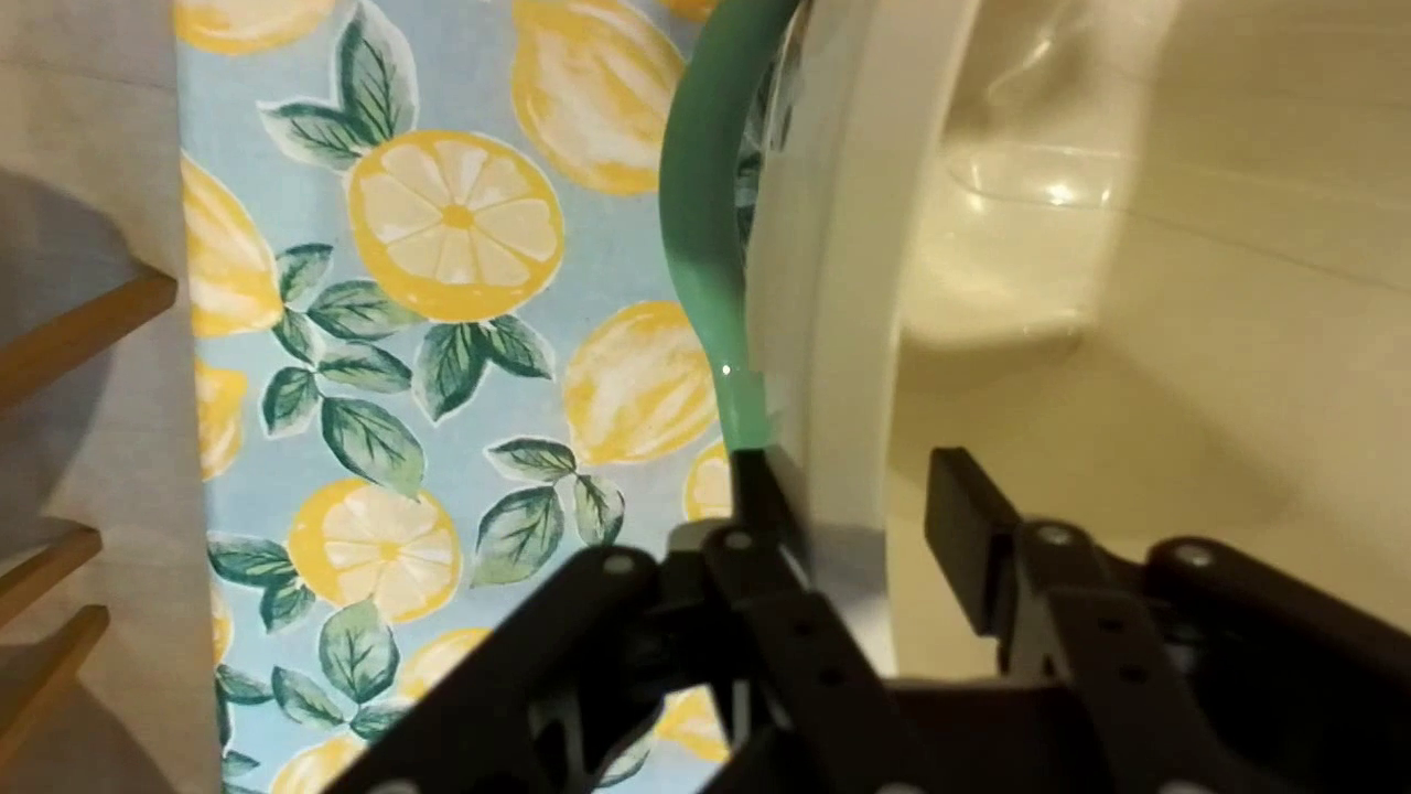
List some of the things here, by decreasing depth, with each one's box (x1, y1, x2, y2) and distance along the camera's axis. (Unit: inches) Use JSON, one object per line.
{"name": "wooden chair", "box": [0, 268, 176, 768], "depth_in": 33.6}
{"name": "lemon print tablecloth", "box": [175, 0, 729, 794], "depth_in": 13.2}

